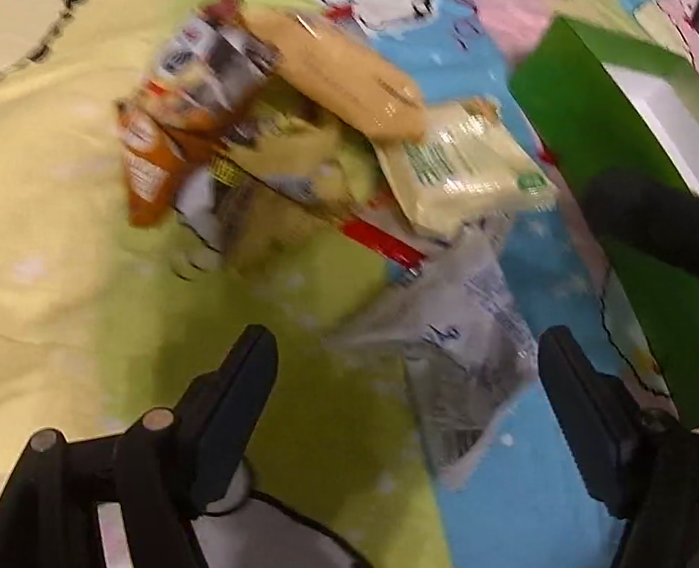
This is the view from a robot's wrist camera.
Question: How far do you reckon point (516, 215) is from point (621, 309)? Give it in m. Digits only.
Answer: 0.083

Question: Could you estimate how far point (621, 309) is from the camera? Give it in m. Digits only.
Answer: 0.212

Question: What's the distance to point (47, 108) from the camera position? Give it in m. Digits only.
Answer: 0.168

Question: Depth of point (577, 549) from the viewer? Give it in m. Digits only.
Answer: 0.151

Question: Compared to point (209, 286), how much farther from the lens is point (587, 18)? Give it in m. Digits only.
Answer: 0.214

